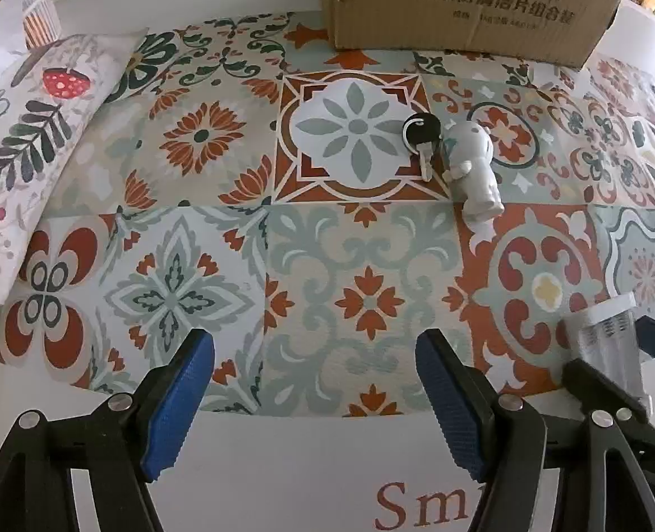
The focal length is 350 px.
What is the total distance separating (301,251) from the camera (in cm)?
15.9

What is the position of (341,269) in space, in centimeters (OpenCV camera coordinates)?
(0.6, 0.2, 15.6)

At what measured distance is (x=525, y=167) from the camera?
0.17 metres

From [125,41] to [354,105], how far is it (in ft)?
0.60

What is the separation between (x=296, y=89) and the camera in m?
0.19

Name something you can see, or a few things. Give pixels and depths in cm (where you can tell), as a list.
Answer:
- charger [608, 341]
- patterned tablecloth [364, 296]: 15.2 cm
- white figurine [473, 167]: 14.8 cm
- black-headed key [423, 134]: 17.2 cm
- floral cushion [10, 145]

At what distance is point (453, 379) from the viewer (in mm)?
87

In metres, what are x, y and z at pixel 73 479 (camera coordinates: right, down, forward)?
(-0.133, 0.118, 0.120)

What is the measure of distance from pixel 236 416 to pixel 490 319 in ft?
0.40

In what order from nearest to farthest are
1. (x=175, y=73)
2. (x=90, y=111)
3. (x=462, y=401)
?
1. (x=462, y=401)
2. (x=90, y=111)
3. (x=175, y=73)

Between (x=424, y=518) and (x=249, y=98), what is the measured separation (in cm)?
24.7

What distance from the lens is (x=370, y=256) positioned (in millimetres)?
158

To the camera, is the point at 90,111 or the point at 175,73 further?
the point at 175,73

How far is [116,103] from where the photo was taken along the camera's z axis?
201mm

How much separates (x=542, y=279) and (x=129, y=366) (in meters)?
0.21

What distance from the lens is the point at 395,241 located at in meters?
0.16

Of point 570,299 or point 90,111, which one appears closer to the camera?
point 570,299

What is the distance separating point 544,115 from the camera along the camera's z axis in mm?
187
